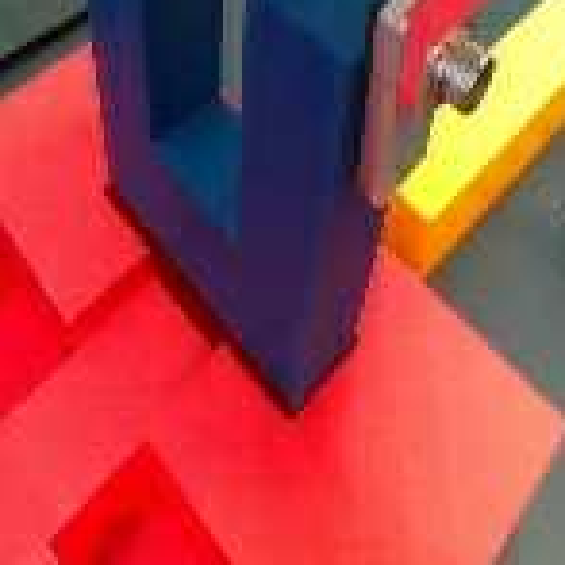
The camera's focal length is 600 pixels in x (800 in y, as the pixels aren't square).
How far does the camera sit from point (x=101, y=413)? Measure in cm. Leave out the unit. 20.2
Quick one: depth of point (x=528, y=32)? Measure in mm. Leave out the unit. 315
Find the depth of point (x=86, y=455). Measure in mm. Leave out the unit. 195
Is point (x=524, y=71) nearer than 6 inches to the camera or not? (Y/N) N
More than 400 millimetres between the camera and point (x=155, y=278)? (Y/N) N
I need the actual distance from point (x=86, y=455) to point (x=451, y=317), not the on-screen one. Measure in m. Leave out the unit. 0.126
